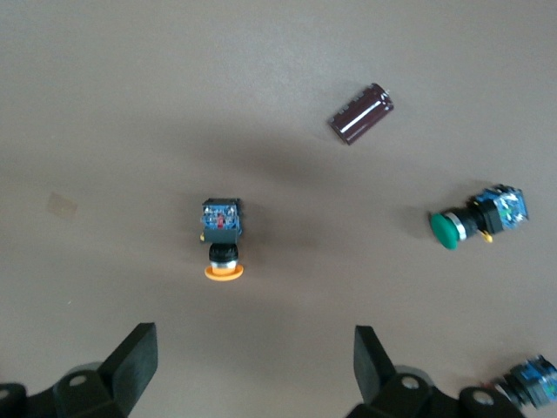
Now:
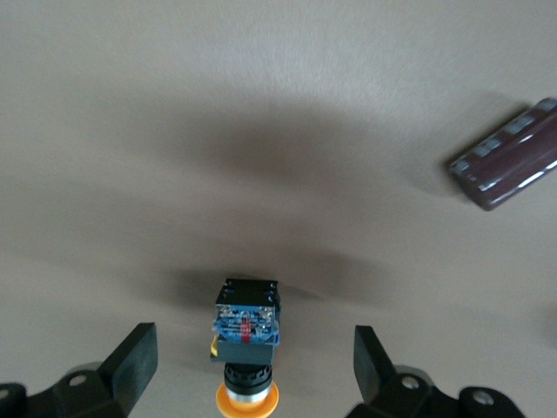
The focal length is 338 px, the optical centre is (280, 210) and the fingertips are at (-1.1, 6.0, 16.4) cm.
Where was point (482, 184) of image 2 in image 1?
[341, 128]
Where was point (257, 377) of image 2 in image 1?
[228, 252]
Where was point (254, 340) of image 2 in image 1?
[225, 227]
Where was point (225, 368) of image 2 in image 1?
[209, 250]
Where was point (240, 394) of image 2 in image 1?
[218, 263]
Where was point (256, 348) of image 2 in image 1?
[226, 232]
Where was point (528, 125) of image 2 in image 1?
[362, 97]
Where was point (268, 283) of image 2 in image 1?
[234, 199]
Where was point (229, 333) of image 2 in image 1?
[210, 223]
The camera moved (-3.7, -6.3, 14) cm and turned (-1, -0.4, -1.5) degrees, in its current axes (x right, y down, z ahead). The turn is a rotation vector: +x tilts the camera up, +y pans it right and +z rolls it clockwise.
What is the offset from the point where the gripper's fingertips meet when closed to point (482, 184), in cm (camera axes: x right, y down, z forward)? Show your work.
Match in image 1: (341, 128)
Lens distortion: small
Corrected for the turn = (341, 128) rotated by (1, 0.4, 1.5) degrees = (346, 123)
Disparity in x = 346 − 482 = -136 px
Pixels from centre = 346 − 280 = 66 px
Depth = (focal length × move right − pixels from centre × move ahead) / disparity = (338 × (-3.7) − 66 × 14) / (-136) = (-1250.6 − 924) / (-136) = -2174.6 / (-136) = 16.0 cm
Right of the camera ≈ 9.7 cm
Down from the camera ≈ -1.3 cm
Offset = (right, down, depth) − fingertips = (9.7, -1.3, 16.0) − (-1.1, 6.0, 16.4) = (10.8, -7.3, -0.4) cm
If I closed now, would that point be between the fingertips? no
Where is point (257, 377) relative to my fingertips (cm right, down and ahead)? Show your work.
Match in image 1: (228, 252)
Lens distortion: small
Corrected for the turn = (228, 252) rotated by (1, 0.4, 1.5) degrees = (230, 245)
Disparity in y = 245 − 377 = -132 px
Pixels from centre = 245 − 210 = 35 px
Depth = (focal length × move down − pixels from centre × move ahead) / disparity = (338 × (-6.3) − 35 × 14) / (-132) = (-2129.4 − 490) / (-132) = -2619.4 / (-132) = 19.8 cm
Right of the camera = (x − centre x) × depth / focal length = (257 − 280) × 19.8 / 338 = -1.3 cm
Down from the camera = (y − centre y) × depth / focal length = (377 − 210) × 19.8 / 338 = 9.8 cm
Offset = (right, down, depth) − fingertips = (-1.3, 9.8, 19.8) − (-1.1, 6.0, 16.4) = (-0.2, 3.8, 3.4) cm
If I closed now, would that point be between the fingertips? no
